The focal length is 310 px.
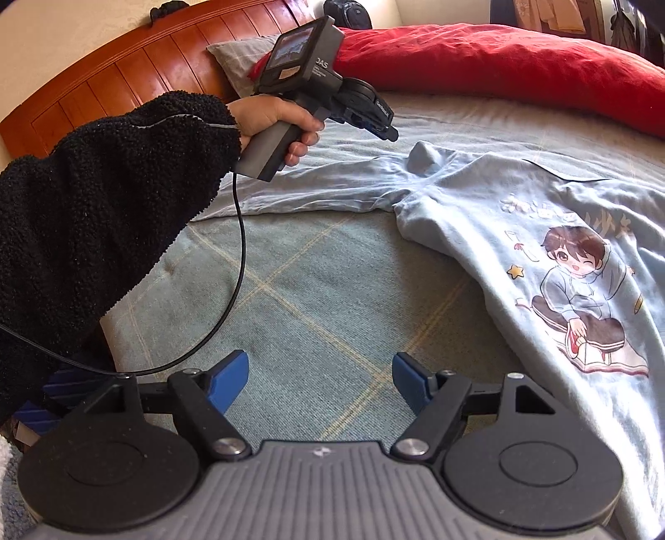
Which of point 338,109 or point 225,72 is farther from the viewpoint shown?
point 225,72

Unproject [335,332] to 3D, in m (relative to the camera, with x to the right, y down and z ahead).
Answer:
(0.010, 0.037, 0.244)

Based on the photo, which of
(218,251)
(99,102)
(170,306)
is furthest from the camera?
(99,102)

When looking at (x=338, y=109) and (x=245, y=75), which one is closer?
(x=338, y=109)

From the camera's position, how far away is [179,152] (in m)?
0.209

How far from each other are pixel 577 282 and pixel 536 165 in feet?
0.556

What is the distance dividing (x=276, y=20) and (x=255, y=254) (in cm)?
142.8

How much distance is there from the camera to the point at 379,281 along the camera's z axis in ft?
0.874

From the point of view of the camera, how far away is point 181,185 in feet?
0.732

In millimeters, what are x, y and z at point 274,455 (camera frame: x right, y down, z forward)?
(-10, 34, 55)

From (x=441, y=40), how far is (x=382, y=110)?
520 millimetres

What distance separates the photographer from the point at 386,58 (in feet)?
1.966

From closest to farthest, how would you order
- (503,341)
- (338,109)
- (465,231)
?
(503,341), (465,231), (338,109)

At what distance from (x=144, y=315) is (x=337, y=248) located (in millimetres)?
254

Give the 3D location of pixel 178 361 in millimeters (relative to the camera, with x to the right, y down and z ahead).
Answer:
(-138, 73, 270)

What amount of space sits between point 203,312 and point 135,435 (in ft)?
0.879

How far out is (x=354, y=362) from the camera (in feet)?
0.722

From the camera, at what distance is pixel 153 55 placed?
0.799 metres

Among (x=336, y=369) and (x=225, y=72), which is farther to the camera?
(x=225, y=72)

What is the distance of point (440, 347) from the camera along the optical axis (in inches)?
8.10

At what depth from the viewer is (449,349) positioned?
0.663 ft

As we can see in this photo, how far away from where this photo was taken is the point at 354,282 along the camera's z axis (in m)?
0.275

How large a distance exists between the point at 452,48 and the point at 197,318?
28.96 inches
